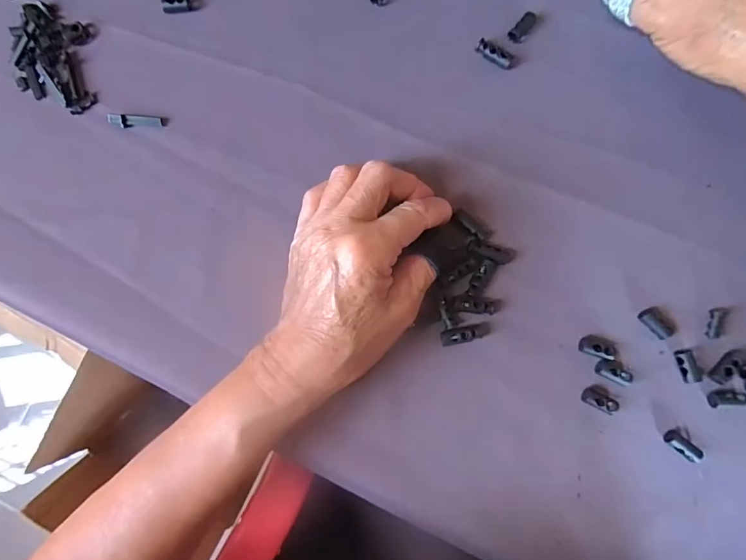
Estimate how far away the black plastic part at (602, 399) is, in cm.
26.2
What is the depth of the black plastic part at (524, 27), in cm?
28.4
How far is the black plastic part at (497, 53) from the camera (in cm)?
28.2
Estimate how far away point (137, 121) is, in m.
0.295
